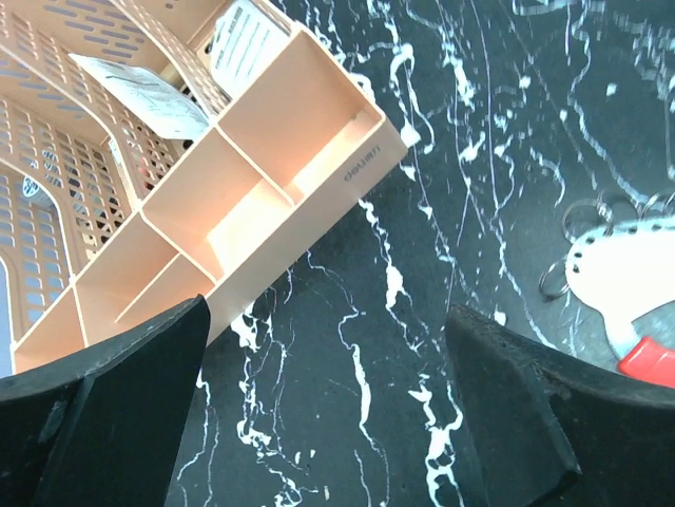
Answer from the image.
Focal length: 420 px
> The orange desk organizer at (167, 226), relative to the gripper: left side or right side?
left
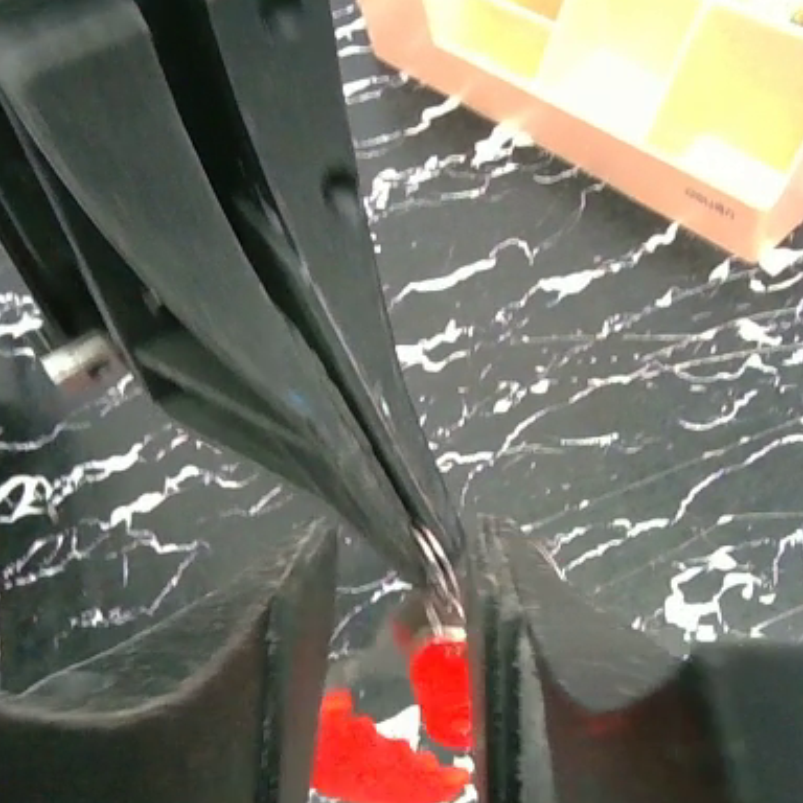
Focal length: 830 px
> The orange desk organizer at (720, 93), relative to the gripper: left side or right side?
right
